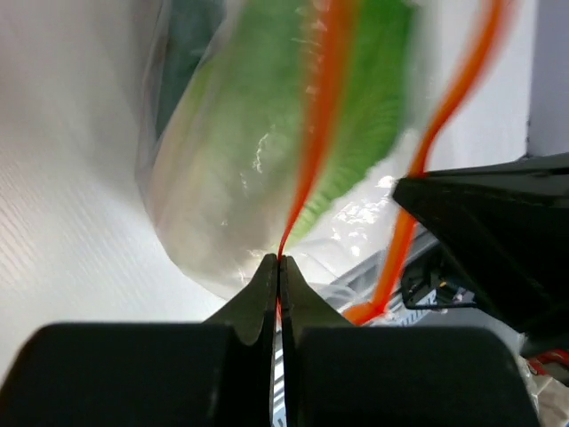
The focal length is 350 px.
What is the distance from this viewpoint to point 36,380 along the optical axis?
0.030 m

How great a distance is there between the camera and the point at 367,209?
43.3 centimetres

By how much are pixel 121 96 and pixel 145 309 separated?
184mm

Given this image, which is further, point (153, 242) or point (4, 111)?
point (153, 242)

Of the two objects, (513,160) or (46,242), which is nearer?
(46,242)

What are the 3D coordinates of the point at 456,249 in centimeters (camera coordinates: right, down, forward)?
(7.8, 1.5, 15.8)

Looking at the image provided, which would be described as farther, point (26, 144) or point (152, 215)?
point (152, 215)

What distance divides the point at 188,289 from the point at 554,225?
0.292 m

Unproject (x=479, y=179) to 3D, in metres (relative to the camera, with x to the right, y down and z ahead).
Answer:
(0.080, -0.015, 0.142)

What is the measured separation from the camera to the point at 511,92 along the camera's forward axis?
0.531 metres

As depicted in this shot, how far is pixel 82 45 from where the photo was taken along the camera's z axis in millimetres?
238

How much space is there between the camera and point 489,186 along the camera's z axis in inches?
5.30

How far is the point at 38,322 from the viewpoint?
0.887 feet

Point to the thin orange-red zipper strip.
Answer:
(316, 133)

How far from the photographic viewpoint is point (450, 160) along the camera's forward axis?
495mm

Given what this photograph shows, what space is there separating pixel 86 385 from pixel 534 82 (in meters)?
0.729

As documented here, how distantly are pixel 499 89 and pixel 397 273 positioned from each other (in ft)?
1.480

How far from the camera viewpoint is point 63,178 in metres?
0.253
